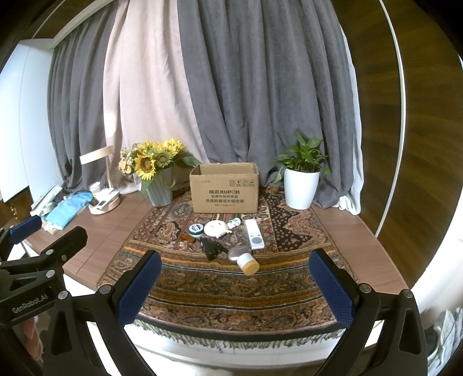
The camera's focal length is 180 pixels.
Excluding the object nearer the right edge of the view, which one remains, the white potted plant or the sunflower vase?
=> the sunflower vase
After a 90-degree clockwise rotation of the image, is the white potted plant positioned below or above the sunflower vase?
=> below
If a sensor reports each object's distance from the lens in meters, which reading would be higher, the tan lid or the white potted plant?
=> the white potted plant
